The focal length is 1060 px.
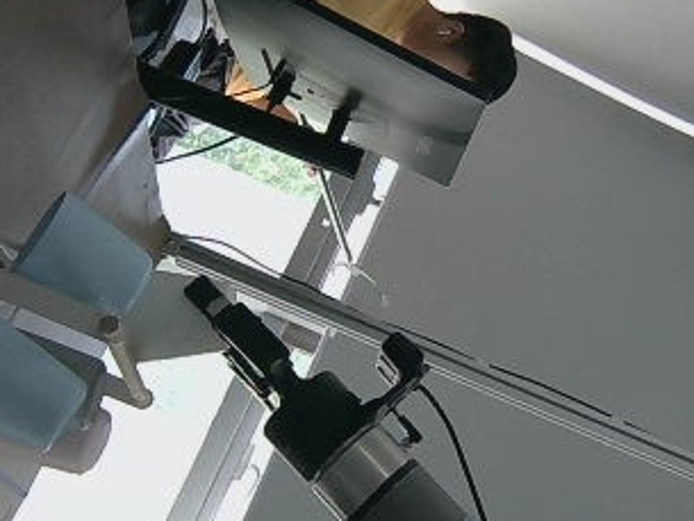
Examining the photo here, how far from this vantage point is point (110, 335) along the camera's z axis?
2.425ft

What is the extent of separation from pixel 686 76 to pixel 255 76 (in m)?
1.741

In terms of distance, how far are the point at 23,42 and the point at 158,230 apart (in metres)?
0.634

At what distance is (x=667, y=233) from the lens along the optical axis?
2928 millimetres

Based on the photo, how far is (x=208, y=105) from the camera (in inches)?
51.48

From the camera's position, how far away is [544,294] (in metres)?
2.875

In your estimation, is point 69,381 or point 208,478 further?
point 208,478

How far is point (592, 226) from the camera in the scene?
292.8 centimetres

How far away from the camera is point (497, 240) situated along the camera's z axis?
2911 millimetres

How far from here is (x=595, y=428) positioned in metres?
1.458

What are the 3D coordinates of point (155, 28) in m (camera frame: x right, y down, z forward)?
(-0.230, -0.281, 1.300)

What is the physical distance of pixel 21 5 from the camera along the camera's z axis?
2.652ft

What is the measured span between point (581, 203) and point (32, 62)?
2.267 meters

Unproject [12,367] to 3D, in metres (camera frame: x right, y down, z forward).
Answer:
(-0.227, 0.073, 0.736)

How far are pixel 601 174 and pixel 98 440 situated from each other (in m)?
2.308

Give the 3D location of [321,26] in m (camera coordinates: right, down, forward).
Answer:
(-0.025, -0.236, 1.073)

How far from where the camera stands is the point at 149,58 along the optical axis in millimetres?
1331

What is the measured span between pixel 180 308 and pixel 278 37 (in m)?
0.434

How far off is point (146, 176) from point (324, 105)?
0.239 m
